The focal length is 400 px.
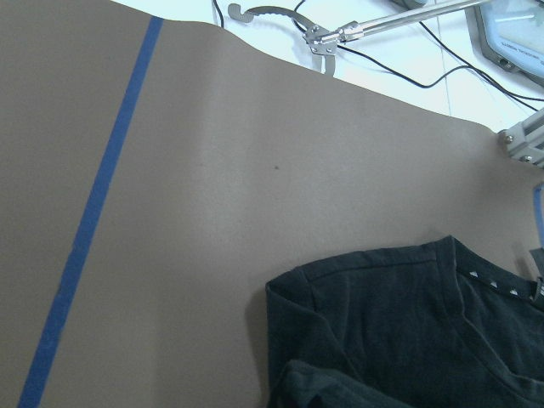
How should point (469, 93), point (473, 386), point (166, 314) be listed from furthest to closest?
point (469, 93), point (473, 386), point (166, 314)

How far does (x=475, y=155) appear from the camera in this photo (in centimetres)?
40.2

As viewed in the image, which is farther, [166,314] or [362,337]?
[362,337]

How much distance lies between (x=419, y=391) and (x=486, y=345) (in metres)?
0.075

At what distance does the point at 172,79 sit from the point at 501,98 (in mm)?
562

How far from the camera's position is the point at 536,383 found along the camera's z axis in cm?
31.1

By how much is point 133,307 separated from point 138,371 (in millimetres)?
37

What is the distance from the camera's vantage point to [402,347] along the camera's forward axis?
288 millimetres

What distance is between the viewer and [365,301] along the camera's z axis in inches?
11.57

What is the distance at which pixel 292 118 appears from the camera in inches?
13.55

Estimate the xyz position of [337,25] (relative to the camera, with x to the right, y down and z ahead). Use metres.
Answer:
(0.095, -0.265, 0.581)

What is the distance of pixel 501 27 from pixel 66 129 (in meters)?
0.725

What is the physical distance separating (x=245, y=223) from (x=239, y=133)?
0.078 meters

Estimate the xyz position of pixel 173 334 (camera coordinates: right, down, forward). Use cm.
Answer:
(-6.1, 7.9, 24.4)

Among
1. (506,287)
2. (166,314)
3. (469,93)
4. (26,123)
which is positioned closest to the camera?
(166,314)

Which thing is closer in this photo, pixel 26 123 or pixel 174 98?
pixel 26 123

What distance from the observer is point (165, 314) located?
247 mm

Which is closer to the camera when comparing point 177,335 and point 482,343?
point 177,335

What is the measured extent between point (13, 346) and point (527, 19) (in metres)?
0.901

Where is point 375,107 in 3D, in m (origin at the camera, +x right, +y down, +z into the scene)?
(0.100, -0.096, 0.384)

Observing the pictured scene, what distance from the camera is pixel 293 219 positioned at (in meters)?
0.305

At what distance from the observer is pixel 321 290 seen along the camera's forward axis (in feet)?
0.920

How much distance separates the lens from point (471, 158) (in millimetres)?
399
